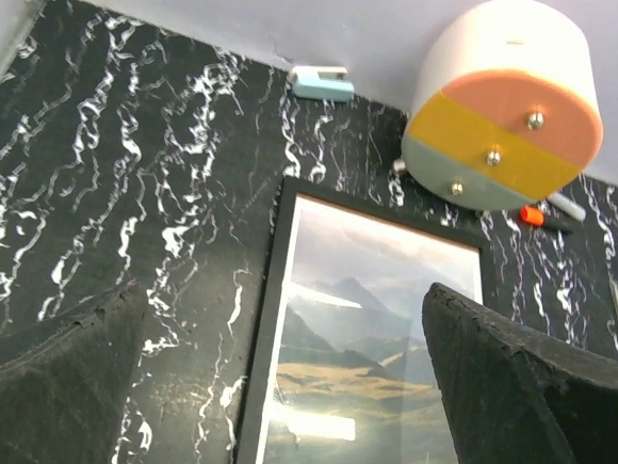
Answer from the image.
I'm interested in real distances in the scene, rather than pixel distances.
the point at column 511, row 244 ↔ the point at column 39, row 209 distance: 67.9 centimetres
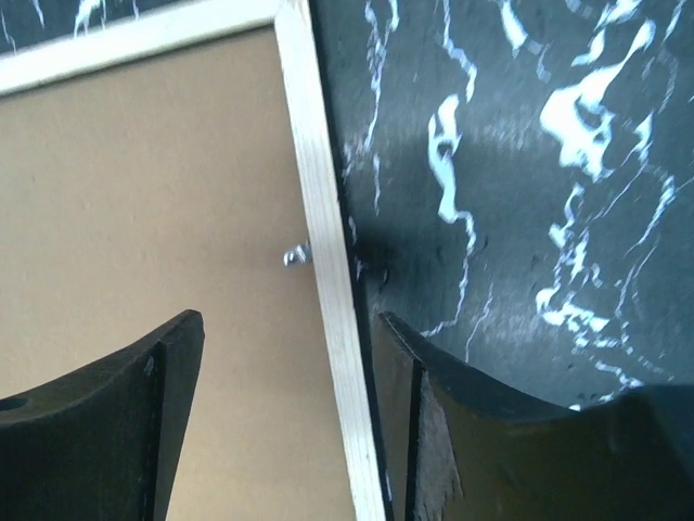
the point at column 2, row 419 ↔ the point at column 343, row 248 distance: 15.9 centimetres
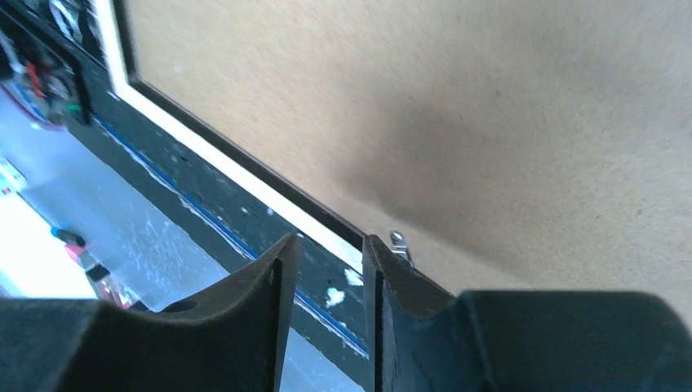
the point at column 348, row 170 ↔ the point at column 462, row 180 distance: 5.5 centimetres
